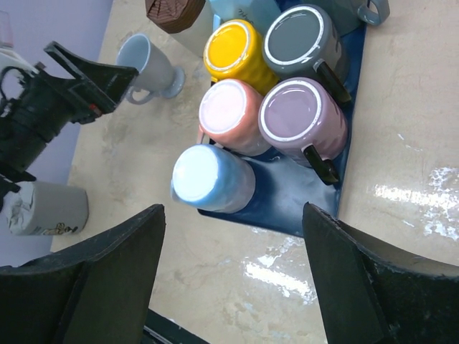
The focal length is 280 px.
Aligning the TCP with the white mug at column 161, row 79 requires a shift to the left.
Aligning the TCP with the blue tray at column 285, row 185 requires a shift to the right.
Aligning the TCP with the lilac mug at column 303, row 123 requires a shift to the right.
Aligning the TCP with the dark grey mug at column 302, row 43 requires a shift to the right.
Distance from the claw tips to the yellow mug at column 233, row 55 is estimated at 276 mm.
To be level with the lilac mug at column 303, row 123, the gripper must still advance 150 mm.
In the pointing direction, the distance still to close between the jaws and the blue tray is 155 mm.
